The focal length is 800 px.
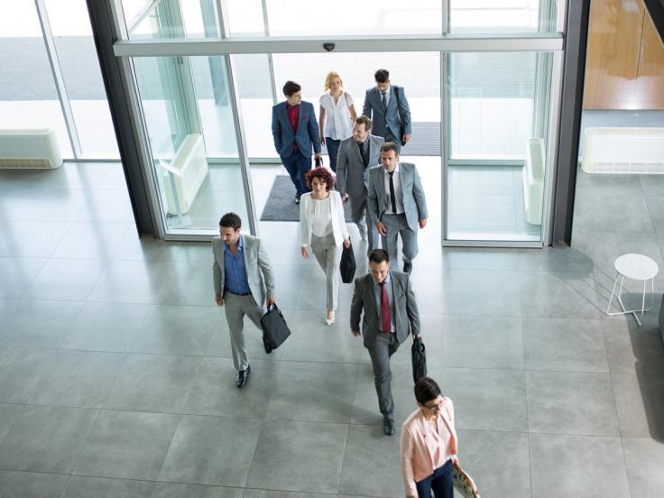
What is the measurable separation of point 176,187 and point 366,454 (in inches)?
174

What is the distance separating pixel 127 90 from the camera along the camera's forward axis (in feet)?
28.8

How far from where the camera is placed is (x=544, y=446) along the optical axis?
250 inches

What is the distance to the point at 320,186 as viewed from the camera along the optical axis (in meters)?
7.21

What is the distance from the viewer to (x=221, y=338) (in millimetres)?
7850

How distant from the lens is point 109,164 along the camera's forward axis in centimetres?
1159

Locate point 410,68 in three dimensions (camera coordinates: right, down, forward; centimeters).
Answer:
(149, -345, 1529)

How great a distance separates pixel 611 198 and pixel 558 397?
3.79m

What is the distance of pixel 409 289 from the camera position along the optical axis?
19.8 feet

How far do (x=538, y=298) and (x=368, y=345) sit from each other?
8.36 ft

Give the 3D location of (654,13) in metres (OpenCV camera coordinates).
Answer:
(2.31, -1.68, 5.75)

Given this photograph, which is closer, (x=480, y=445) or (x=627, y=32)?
(x=480, y=445)

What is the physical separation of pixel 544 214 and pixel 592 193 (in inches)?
61.2

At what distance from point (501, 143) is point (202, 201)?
349 cm

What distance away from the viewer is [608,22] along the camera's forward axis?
9.51 meters

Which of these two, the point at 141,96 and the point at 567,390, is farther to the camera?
the point at 141,96

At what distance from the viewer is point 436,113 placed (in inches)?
490

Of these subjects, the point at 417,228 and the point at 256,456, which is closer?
the point at 256,456

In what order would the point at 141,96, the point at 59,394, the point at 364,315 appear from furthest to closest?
the point at 141,96
the point at 59,394
the point at 364,315

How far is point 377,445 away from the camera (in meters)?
6.46

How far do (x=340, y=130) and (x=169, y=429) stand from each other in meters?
4.29

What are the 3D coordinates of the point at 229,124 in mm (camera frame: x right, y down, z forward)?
(-1128, -1367, 8846)

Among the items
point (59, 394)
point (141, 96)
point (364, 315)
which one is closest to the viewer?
point (364, 315)
